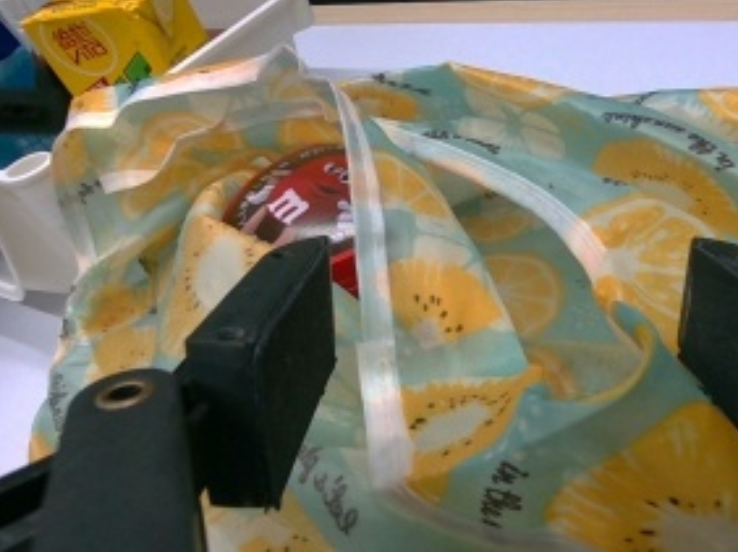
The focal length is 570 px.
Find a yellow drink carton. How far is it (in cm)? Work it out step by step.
Location: (113, 30)
Opposite edges: (40, 49), (196, 12)
Apparent span = √((196 - 40)² + (49 - 12)²) = 160 px
Real span ≈ 7.5 cm
Depth = focal length × real span / apparent span = 570 × 7.5 / 160 = 26.7 cm
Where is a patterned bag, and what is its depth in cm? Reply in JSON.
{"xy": [522, 427], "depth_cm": 8.2}
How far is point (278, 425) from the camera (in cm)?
7.3
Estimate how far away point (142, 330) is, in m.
0.196
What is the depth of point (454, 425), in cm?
9.0
